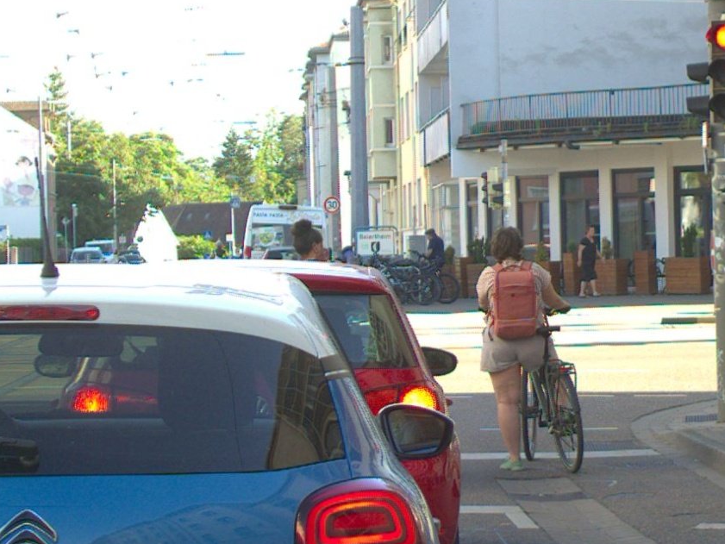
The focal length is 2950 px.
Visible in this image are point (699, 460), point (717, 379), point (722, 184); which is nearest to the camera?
point (699, 460)

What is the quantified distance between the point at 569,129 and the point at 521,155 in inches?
190

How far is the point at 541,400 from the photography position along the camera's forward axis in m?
20.4

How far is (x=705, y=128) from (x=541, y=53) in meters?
8.70

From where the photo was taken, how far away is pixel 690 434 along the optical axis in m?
22.6

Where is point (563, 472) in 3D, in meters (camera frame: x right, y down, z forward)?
(1.38, 1.37, 20.25)

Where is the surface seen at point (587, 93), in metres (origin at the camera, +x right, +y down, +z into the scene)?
(5.63, -4.44, 73.84)

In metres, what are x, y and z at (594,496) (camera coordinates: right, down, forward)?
(1.47, 1.41, 18.70)

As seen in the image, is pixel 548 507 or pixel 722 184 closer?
pixel 548 507

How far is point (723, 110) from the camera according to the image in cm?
7402

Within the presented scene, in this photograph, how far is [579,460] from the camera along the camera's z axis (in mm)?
20964

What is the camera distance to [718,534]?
51.9ft

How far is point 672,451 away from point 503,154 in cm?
5277

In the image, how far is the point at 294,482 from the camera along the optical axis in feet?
19.0

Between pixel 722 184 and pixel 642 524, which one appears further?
pixel 722 184

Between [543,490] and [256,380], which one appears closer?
[256,380]

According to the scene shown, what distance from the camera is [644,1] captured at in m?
73.9

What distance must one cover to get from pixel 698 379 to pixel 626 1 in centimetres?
4430

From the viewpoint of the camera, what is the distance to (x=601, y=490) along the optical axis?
19.0 meters

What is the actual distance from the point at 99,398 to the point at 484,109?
225ft

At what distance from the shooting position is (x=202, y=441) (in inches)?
223

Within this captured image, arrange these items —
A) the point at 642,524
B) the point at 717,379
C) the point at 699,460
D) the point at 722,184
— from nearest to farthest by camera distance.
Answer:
the point at 642,524 < the point at 699,460 < the point at 717,379 < the point at 722,184

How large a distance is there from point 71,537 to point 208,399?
1.26 feet
